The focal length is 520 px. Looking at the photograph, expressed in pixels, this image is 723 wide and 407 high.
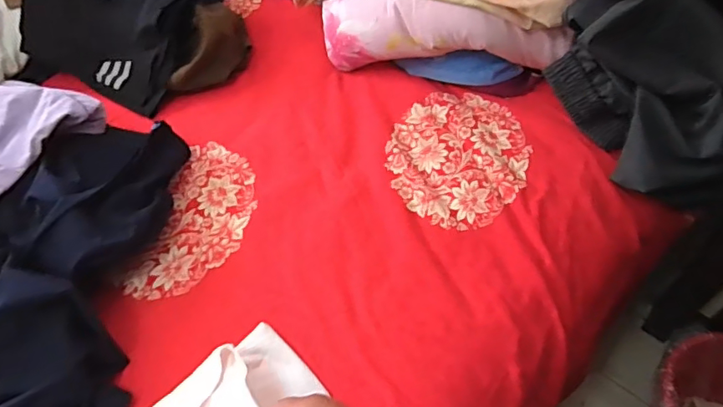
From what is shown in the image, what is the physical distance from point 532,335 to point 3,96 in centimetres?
73.5

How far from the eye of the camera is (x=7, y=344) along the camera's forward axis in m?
0.564

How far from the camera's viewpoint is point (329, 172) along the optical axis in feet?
2.361

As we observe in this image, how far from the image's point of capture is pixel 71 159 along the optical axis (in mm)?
692

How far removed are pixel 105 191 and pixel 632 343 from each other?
0.837 m

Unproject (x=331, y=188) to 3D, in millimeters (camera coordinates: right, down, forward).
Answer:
(-38, -21, 705)

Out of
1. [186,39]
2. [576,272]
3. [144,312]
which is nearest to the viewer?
[576,272]

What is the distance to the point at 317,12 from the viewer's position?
0.871 meters

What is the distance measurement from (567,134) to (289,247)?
0.394 m

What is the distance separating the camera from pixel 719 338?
0.698m

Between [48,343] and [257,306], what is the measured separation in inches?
8.12

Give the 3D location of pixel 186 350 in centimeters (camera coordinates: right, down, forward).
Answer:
(-19.4, 16.4, 61.9)

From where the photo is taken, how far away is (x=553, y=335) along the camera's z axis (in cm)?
56.9

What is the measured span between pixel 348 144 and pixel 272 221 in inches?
5.90

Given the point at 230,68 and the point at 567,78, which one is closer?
the point at 567,78

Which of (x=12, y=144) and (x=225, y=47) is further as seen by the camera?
(x=225, y=47)

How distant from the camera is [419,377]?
548 millimetres

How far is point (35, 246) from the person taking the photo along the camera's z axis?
2.013 ft

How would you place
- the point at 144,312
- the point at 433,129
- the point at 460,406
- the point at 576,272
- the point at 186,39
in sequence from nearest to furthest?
the point at 460,406, the point at 576,272, the point at 144,312, the point at 433,129, the point at 186,39

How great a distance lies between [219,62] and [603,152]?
0.578 m

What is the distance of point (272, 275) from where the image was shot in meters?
0.649

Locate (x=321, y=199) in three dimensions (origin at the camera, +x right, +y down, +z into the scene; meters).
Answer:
(-0.051, -0.007, 0.700)

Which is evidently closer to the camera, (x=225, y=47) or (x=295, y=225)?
(x=295, y=225)
